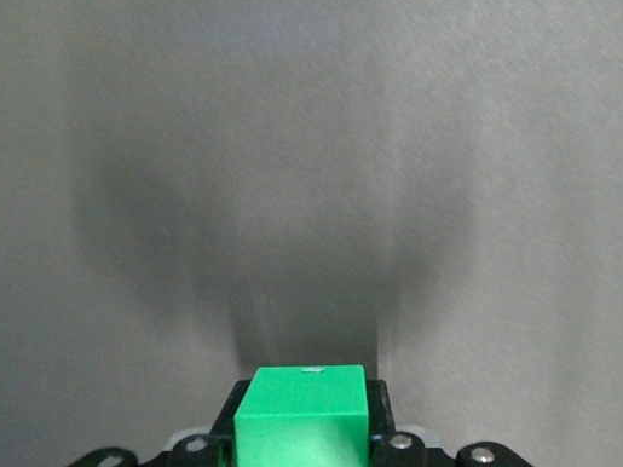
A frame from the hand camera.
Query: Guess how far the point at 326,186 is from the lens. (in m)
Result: about 0.165 m
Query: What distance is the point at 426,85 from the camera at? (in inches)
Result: about 6.1 in
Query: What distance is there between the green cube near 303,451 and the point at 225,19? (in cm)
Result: about 13.9 cm
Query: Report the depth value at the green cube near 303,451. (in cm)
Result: about 12.4 cm
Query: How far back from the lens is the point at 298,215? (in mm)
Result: about 167 mm
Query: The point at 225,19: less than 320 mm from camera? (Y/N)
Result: Y
